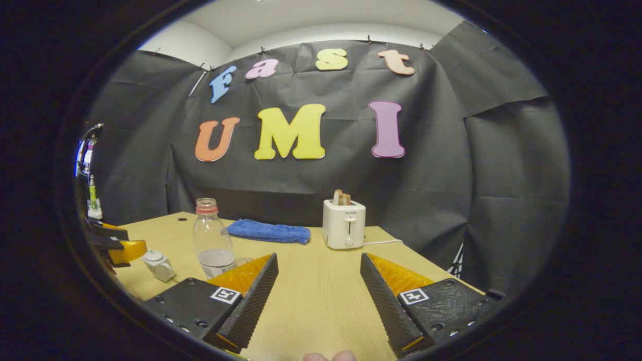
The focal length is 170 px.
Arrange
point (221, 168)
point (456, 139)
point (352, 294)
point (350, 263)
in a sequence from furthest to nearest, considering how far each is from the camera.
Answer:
point (221, 168) → point (456, 139) → point (350, 263) → point (352, 294)

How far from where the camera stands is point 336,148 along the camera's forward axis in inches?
28.53

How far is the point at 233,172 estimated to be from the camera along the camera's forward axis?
771 millimetres

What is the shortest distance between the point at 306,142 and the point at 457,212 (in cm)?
84.4

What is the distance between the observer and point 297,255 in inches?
18.00

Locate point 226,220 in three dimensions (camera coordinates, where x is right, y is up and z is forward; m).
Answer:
(-0.499, -0.239, 0.750)

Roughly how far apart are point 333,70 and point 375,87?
0.951 feet

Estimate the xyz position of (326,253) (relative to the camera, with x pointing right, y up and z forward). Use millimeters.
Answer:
(17, -262, 481)

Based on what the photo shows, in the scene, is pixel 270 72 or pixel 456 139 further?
pixel 270 72

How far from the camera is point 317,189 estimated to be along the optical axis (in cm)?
72.8

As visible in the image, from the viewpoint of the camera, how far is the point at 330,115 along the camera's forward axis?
743 millimetres

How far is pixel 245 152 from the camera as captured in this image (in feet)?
2.564

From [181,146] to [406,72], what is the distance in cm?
154.2

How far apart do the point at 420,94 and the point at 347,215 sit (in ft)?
2.632

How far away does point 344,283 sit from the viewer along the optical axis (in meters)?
0.308

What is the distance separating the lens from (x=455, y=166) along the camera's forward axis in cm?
60.7

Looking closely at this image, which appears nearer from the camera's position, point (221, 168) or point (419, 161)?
point (419, 161)

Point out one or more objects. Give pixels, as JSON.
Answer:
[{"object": "teapot", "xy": [158, 264]}]
